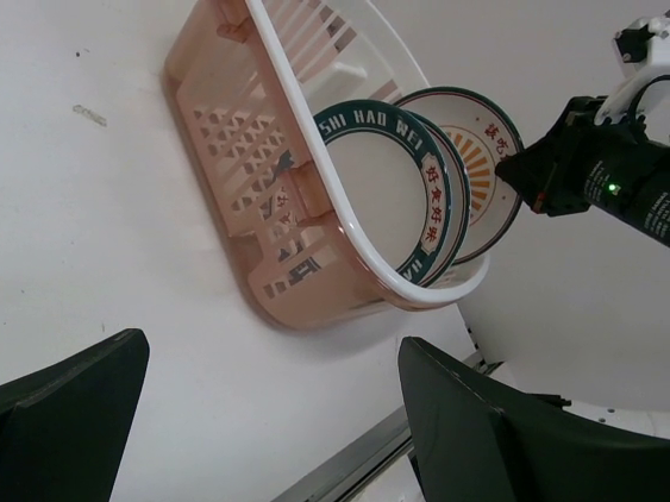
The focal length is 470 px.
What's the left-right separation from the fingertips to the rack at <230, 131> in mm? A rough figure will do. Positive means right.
-52
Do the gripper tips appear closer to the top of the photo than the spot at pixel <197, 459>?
yes
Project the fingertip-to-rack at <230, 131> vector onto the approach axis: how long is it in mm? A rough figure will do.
309
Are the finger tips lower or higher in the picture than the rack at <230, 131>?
lower
